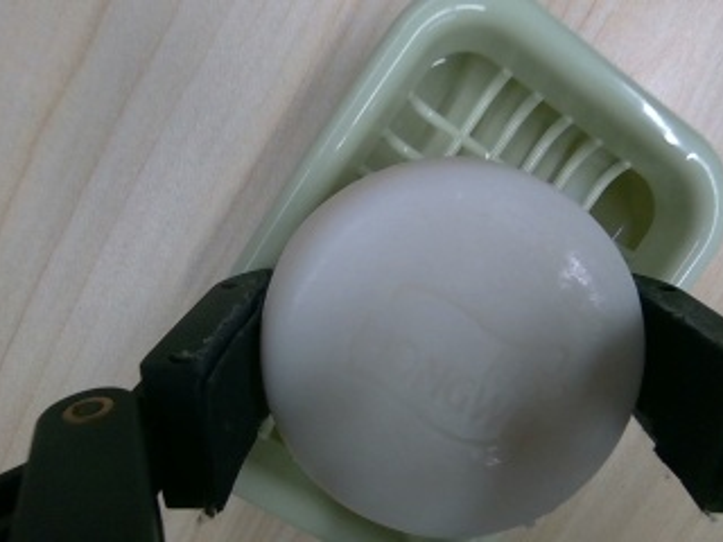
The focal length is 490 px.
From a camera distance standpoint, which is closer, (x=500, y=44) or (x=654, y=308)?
(x=654, y=308)

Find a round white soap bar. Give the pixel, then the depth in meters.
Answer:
(453, 348), 0.074 meters

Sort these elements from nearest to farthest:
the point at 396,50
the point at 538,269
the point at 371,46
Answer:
the point at 538,269 < the point at 396,50 < the point at 371,46

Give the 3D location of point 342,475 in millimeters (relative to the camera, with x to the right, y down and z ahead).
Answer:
(-3, 33, 79)

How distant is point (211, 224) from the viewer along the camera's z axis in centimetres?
13.4

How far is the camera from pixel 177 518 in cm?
14.0

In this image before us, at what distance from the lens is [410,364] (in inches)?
2.95

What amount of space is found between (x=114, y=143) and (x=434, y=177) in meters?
0.095

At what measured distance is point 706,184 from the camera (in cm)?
9.8

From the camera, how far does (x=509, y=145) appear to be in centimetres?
11.7

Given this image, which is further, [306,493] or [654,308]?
[306,493]

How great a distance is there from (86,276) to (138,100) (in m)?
0.049

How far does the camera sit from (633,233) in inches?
4.50

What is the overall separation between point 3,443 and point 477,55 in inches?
6.50

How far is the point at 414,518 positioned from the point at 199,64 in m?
0.115

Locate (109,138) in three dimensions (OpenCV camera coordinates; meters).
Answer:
(-0.064, -0.034, 0.130)

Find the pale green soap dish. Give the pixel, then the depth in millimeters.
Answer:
(678, 170), 100 millimeters

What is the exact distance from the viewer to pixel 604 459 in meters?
0.077

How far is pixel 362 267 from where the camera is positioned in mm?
74
